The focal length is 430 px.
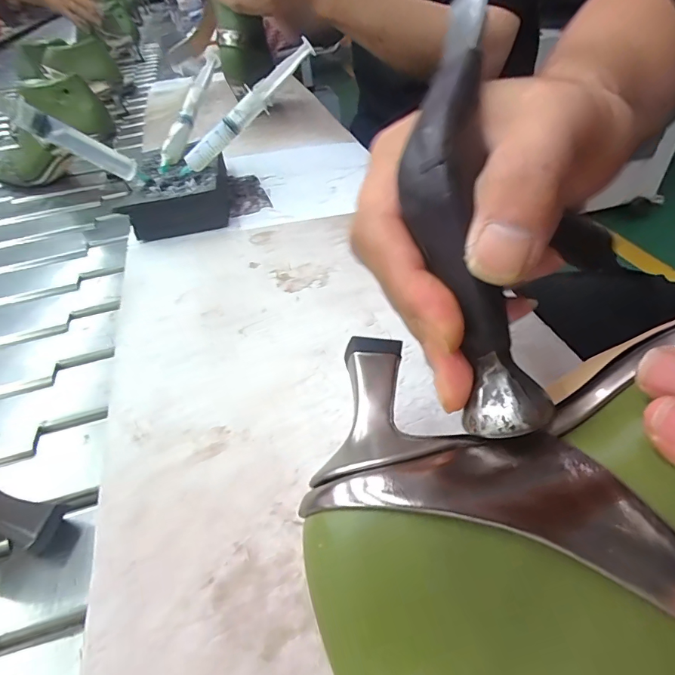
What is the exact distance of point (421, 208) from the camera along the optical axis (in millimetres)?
136

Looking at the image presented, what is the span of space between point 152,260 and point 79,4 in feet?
4.464

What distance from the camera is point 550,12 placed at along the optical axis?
45.07 inches

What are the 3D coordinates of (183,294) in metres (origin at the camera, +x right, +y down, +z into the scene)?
(-0.107, -0.029, 0.298)

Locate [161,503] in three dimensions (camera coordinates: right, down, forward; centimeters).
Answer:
(-7.7, 7.3, 18.8)

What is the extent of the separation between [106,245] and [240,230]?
21.3 centimetres

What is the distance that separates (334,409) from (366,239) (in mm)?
102

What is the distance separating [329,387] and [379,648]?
4.92 inches

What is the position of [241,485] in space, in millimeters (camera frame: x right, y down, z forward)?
(-43, 66, 192)

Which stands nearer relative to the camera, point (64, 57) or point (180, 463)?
point (180, 463)

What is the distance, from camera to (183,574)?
6.53 inches

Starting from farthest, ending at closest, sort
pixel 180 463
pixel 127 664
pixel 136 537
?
pixel 180 463
pixel 136 537
pixel 127 664

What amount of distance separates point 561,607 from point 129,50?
1.702 meters

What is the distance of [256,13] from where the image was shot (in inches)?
19.46

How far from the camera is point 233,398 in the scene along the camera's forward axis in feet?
0.747

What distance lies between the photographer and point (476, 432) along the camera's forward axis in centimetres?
14.2

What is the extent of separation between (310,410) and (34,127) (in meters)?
0.287

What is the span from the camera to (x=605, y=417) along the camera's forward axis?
147mm

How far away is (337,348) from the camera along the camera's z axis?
0.815 feet

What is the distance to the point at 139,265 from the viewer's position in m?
0.336

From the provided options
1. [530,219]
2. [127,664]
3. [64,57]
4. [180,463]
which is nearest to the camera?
[530,219]

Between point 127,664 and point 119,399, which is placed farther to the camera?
point 119,399
